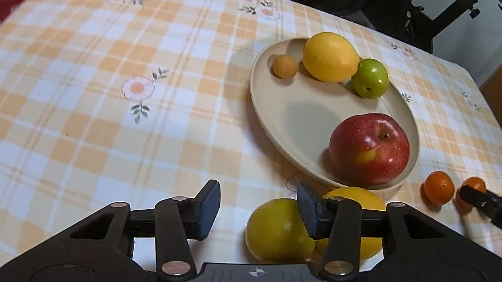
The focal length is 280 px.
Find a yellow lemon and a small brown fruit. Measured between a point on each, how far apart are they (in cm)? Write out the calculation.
Yellow lemon: at (329, 57), depth ≈ 27.6 cm
Small brown fruit: at (284, 67), depth ≈ 28.0 cm
Gap across the image ≈ 4.9 cm
Depth gap = 28.0 − 27.6 = 0.4 cm
Distance = √(gap across the image² + depth gap²) = √(4.9² + 0.4²) = 4.9 cm
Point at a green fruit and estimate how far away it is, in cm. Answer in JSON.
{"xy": [370, 80], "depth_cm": 28.9}
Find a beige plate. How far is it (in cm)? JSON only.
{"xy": [299, 112], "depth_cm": 27.2}
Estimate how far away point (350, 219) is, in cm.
8.7
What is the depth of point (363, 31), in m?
0.450
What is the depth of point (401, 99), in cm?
30.4
